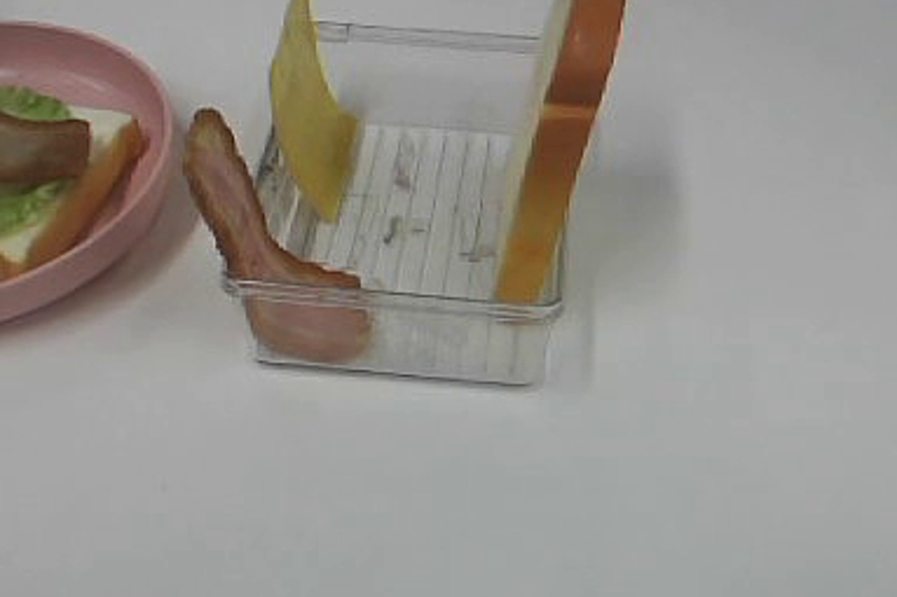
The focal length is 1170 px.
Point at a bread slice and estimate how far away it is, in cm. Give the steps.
Position in the image: (584, 24)
Endpoints: (528, 113), (588, 130)
Apparent span = √((588 − 528)² + (130 − 113)²) = 62 px
Actual span ≈ 2.3 cm
Depth = focal length × actual span ÷ apparent span = 1170 × 2.3 ÷ 62 = 43.4 cm
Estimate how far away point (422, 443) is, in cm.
45.8
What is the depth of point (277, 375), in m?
0.480
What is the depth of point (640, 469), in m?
0.451
